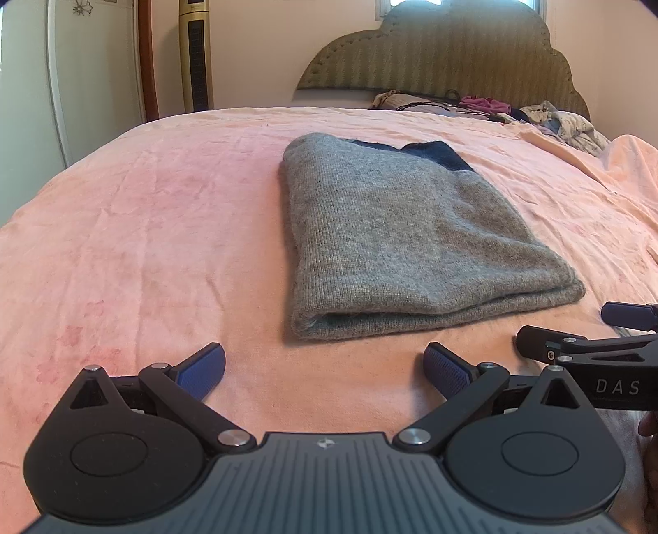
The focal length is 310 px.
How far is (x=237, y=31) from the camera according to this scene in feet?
3.663

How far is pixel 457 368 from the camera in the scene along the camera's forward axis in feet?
0.347

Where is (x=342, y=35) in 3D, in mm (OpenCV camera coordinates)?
(93, -1174, 1191)

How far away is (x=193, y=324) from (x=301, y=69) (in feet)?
5.015

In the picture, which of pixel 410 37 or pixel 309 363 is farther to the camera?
pixel 410 37

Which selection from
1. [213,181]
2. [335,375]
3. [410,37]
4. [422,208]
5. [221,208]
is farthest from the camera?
[410,37]

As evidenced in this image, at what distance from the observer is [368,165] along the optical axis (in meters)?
0.238

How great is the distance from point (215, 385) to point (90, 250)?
187mm

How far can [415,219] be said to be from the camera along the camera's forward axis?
0.628 feet

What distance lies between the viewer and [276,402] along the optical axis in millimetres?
136

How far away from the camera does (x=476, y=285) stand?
0.166 metres

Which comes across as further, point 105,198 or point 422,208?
point 105,198

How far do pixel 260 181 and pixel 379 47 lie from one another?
1408mm

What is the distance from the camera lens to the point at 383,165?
238 millimetres

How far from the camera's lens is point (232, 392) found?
0.139 m

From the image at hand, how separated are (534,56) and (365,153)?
2.000 meters

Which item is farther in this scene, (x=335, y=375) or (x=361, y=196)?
(x=361, y=196)

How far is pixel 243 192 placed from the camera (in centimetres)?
30.0

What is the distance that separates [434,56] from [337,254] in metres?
1.671

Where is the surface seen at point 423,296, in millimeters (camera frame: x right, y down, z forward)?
(53, 12, 157)

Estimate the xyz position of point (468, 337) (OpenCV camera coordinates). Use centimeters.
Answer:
(8.5, 3.8, 16.4)

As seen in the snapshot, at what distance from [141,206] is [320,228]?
21.6 cm

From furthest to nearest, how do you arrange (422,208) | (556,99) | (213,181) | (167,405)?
(556,99) → (213,181) → (422,208) → (167,405)
